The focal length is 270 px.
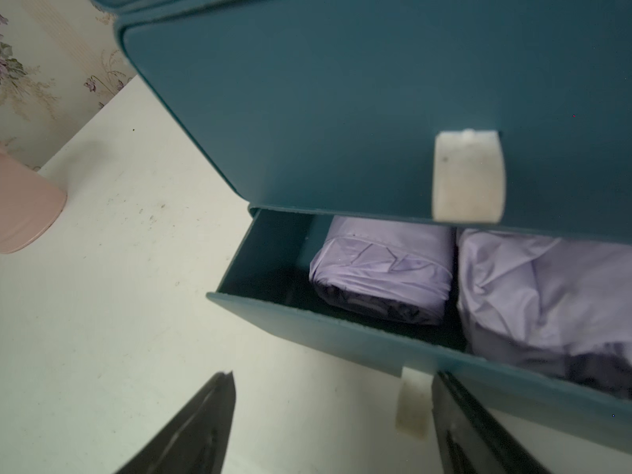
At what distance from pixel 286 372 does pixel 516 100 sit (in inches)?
6.09

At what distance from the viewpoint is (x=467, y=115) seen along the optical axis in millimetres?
60

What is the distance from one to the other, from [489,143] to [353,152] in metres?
0.034

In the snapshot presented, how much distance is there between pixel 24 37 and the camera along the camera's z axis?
420 mm

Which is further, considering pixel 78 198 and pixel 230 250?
pixel 78 198

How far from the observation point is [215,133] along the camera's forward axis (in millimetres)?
91

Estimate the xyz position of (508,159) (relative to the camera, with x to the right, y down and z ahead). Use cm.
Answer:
(4.8, -1.8, 6.4)

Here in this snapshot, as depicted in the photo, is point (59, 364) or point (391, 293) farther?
point (59, 364)

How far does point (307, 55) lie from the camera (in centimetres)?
6.1

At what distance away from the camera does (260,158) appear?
0.307 ft

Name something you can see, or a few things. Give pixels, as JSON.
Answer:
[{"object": "bottom drawer", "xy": [355, 333]}]

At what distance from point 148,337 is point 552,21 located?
246 mm

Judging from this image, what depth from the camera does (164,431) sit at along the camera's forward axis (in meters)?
0.072

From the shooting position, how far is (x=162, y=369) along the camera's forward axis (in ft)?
0.597

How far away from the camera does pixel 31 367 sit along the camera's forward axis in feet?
0.713

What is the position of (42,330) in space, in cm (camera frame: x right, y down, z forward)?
(-23.1, 7.4, 23.4)

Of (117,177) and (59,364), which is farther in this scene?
(117,177)

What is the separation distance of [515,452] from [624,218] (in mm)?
61
